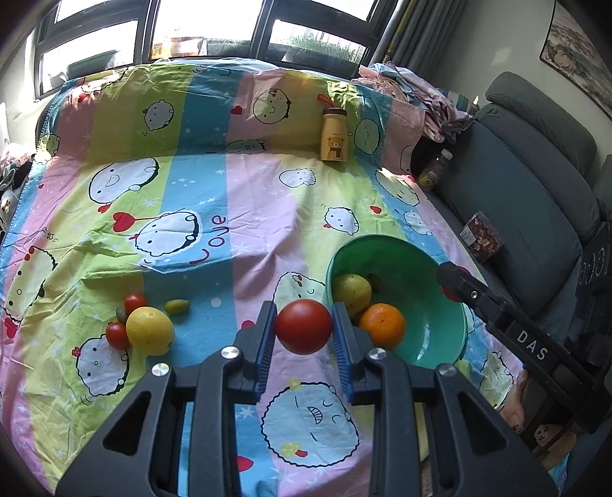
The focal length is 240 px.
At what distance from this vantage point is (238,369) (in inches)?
2.87

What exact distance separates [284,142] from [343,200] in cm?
23.1

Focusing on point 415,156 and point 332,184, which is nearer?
point 332,184

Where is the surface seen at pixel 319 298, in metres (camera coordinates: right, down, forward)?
(0.016, 0.065, 0.308)

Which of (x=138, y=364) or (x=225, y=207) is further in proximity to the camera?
(x=225, y=207)

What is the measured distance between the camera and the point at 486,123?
638 mm

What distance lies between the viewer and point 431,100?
1.903 feet

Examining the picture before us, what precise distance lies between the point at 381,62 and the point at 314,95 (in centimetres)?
76.8

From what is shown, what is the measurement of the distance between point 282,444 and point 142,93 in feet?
2.25

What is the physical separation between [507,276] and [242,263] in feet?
2.40

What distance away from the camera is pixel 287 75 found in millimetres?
447

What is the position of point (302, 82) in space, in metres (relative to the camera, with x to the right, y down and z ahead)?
(-0.012, -0.427, 0.485)

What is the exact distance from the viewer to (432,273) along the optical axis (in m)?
0.32

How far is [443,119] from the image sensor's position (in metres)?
0.58

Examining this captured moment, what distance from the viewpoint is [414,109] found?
586 mm

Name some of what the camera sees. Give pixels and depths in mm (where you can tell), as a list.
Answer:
- yellow-green fruit (351, 293): 276 mm
- grey sofa (536, 199)
- green bowl (428, 306): 323 mm
- cartoon-print cloth (249, 199): 388 mm
- small green fruit (177, 306): 243 mm
- red tomato (304, 326): 106 mm

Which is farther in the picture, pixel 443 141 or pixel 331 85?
pixel 443 141

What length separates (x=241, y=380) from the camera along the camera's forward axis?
0.225 feet
